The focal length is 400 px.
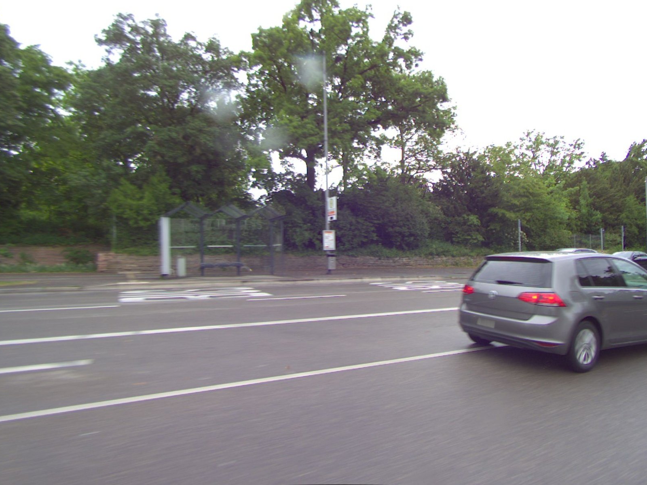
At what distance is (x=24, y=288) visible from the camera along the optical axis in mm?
11452

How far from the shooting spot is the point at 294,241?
2430 centimetres

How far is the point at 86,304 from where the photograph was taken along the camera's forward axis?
944 cm

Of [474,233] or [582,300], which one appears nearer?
[582,300]

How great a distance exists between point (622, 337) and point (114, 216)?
20.2 metres

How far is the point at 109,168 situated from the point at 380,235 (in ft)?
56.2

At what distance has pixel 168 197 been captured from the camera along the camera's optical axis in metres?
20.1

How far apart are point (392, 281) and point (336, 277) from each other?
249 cm

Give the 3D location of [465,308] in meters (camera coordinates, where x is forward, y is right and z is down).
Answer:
(4.25, 1.55, 0.69)

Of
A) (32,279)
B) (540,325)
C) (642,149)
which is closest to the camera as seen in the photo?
(540,325)

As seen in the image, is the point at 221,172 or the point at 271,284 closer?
the point at 271,284

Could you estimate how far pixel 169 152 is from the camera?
1998 cm

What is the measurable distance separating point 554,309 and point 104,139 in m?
21.4

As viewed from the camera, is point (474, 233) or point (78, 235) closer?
point (78, 235)

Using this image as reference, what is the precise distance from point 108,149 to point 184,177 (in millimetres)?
3933

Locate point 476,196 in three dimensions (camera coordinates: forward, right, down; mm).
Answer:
(30063, 11728, -3394)

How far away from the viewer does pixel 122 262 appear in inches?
763

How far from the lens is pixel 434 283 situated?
15.1ft

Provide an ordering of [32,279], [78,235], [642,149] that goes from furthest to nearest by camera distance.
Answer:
1. [642,149]
2. [78,235]
3. [32,279]

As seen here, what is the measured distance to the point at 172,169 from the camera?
69.7ft

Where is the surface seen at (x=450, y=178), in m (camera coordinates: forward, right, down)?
(31.78, 10.26, -4.98)

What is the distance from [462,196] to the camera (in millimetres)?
30768

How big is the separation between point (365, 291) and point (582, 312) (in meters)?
8.21
